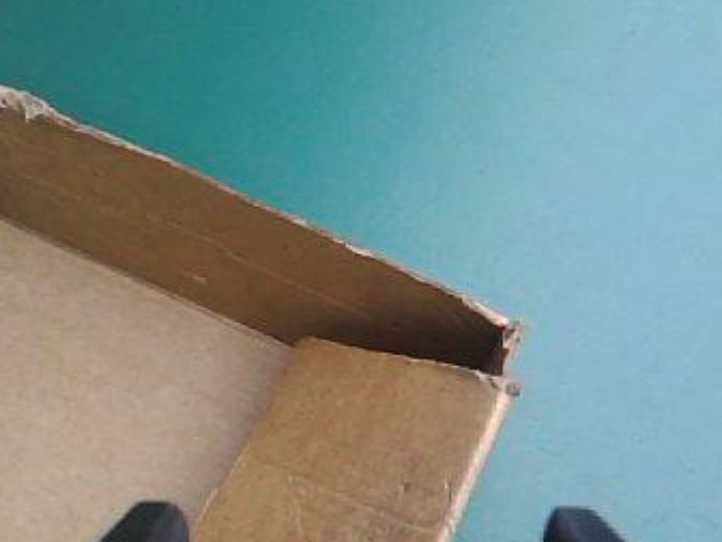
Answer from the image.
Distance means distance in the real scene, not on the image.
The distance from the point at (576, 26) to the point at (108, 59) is 191 millimeters.
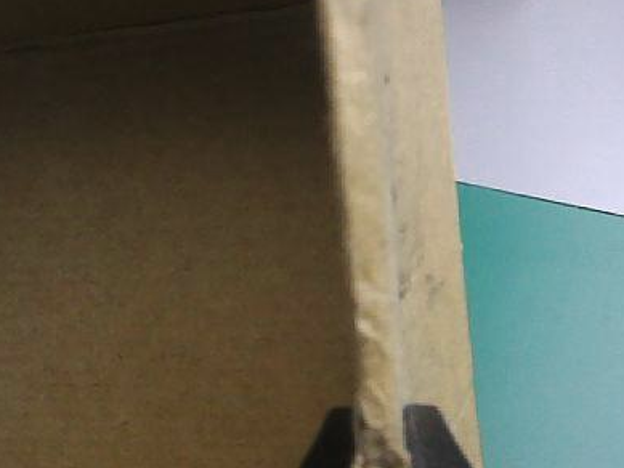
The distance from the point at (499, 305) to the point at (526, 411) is 83 millimeters.
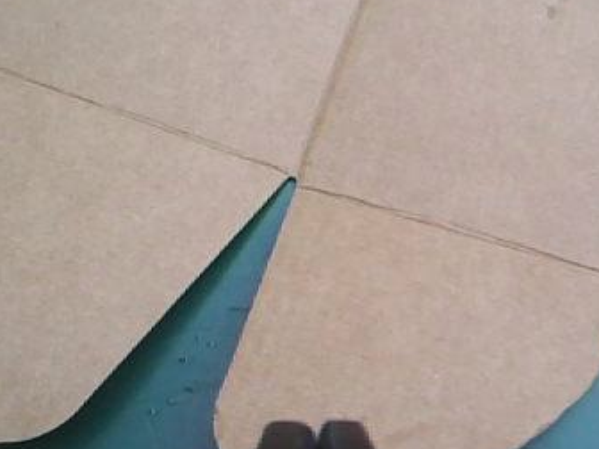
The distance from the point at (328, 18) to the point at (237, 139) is 43 millimeters.
